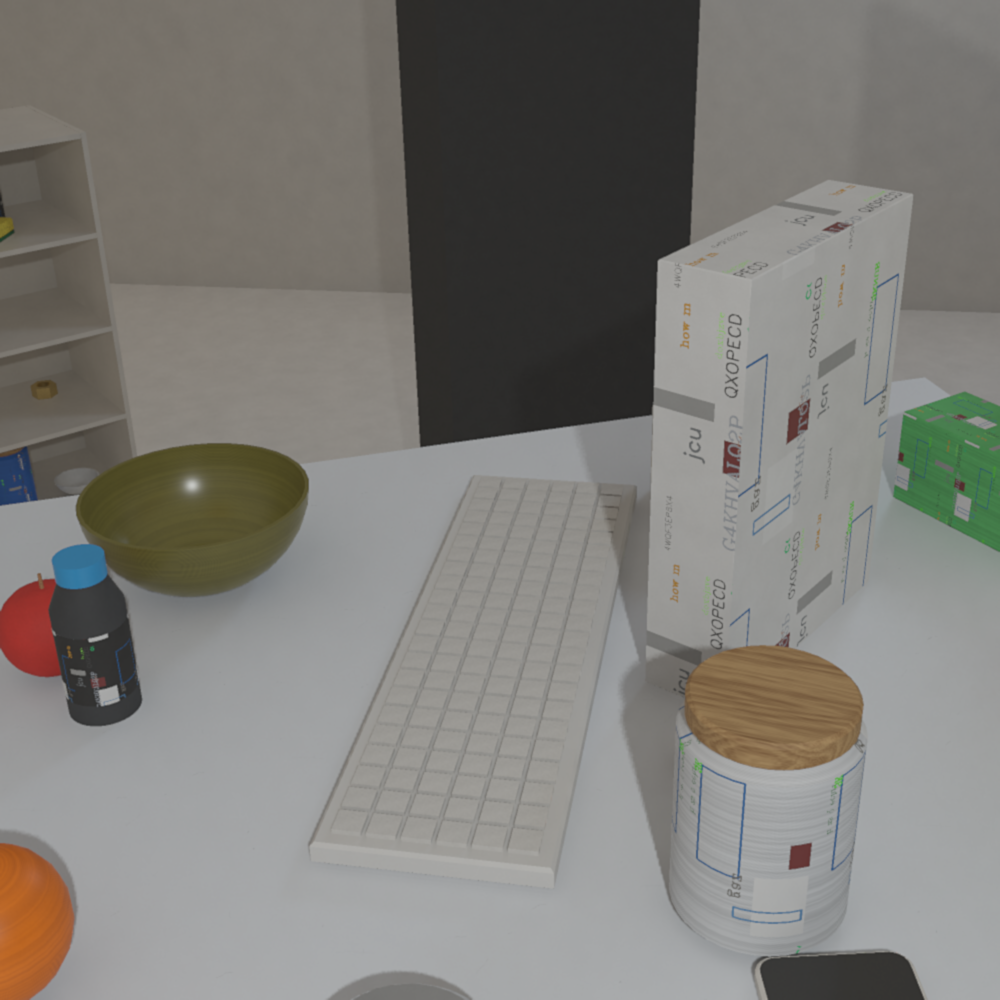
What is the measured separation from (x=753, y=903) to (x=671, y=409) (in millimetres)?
273

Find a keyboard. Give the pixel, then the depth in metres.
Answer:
(488, 691), 0.852 metres

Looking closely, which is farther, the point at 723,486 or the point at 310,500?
the point at 310,500

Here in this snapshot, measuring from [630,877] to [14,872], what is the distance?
304 millimetres

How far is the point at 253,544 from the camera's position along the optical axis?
0.940m

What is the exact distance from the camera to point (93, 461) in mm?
2635

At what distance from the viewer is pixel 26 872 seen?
25.59 inches

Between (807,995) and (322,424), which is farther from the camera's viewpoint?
(322,424)

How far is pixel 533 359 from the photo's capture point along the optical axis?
1.945m

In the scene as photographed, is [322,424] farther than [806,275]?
Yes

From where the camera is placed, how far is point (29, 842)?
0.767m

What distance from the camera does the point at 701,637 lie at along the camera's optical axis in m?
0.841

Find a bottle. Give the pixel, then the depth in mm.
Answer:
(93, 639), 830 mm

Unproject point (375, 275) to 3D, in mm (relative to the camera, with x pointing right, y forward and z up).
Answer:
(-345, 3908, 622)

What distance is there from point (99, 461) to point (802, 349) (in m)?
2.056

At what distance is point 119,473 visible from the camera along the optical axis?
103.2cm

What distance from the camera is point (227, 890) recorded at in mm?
731

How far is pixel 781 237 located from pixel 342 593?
0.396 metres

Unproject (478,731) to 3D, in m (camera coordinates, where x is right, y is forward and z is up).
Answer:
(-0.012, 0.818, -0.134)
